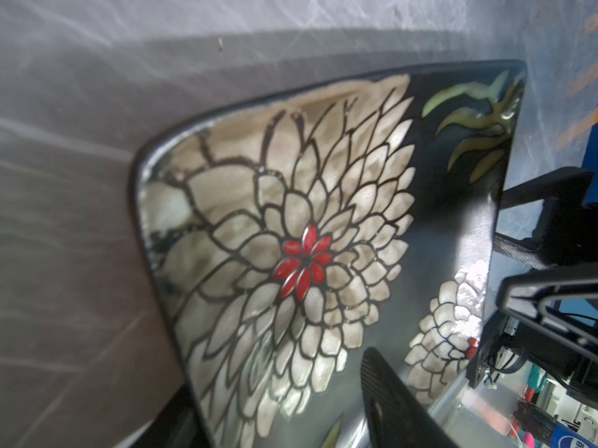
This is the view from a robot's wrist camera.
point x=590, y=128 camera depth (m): 0.388
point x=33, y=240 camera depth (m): 0.059
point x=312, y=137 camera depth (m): 0.081
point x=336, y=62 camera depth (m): 0.093
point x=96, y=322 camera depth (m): 0.070
